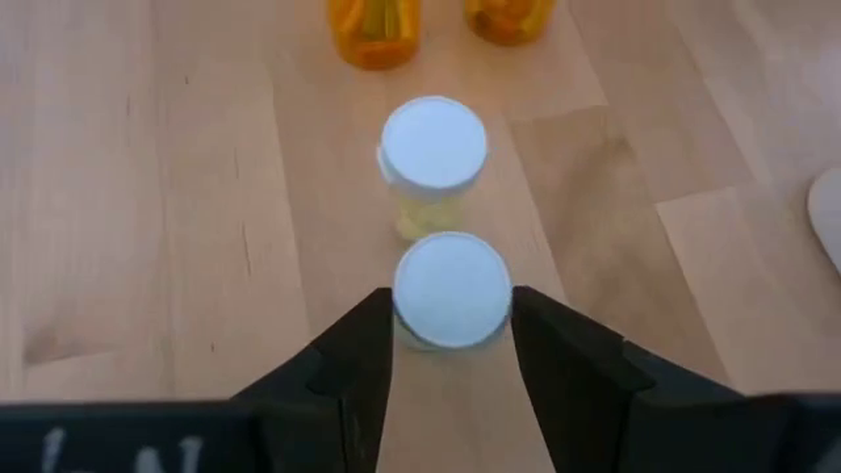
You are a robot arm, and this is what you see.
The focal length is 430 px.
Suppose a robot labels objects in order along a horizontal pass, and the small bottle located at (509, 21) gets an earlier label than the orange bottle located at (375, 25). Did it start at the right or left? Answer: right
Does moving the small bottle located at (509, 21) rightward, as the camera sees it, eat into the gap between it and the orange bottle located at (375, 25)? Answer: no
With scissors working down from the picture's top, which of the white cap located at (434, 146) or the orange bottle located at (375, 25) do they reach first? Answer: the orange bottle
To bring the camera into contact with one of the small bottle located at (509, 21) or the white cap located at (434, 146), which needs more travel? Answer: the small bottle
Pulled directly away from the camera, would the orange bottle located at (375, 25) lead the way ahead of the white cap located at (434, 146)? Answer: yes
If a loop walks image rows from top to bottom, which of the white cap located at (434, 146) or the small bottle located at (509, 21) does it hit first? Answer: the small bottle
